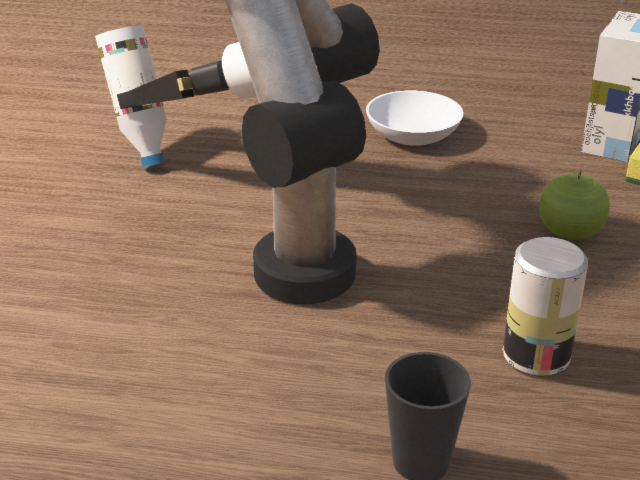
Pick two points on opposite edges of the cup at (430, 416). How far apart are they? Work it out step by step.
Physical size ≈ 6.0 cm
Endpoints: (388, 416), (462, 416)
Size in pixels = 462 - 388 = 74 px
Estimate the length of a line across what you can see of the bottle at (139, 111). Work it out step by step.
Physical size ≈ 17.4 cm
Endpoints: (118, 29), (153, 164)
Size in pixels = √((153 - 118)² + (164 - 29)²) = 139 px
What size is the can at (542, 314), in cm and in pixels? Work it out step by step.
Physical size ≈ 13.3 cm
Endpoints: (534, 375), (554, 238)
Size in pixels = √((554 - 534)² + (375 - 238)²) = 138 px
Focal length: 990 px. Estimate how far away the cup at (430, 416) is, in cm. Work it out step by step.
Distance from the camera = focal length × physical size / size in pixels = 990 × 6.0 / 74 = 80.3 cm
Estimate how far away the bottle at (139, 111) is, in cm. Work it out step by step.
Distance from the camera = focal length × physical size / size in pixels = 990 × 17.4 / 139 = 123.9 cm
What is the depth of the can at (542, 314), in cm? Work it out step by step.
Distance from the camera = focal length × physical size / size in pixels = 990 × 13.3 / 138 = 95.4 cm
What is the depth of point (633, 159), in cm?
124.6
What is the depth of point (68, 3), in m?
1.824
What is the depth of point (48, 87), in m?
1.509
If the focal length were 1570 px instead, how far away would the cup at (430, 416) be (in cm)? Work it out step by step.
Distance from the camera = focal length × physical size / size in pixels = 1570 × 6.0 / 74 = 127.3 cm
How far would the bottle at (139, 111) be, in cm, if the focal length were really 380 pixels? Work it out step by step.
Distance from the camera = focal length × physical size / size in pixels = 380 × 17.4 / 139 = 47.6 cm
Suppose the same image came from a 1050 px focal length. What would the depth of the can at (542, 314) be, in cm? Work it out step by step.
Distance from the camera = focal length × physical size / size in pixels = 1050 × 13.3 / 138 = 101.2 cm
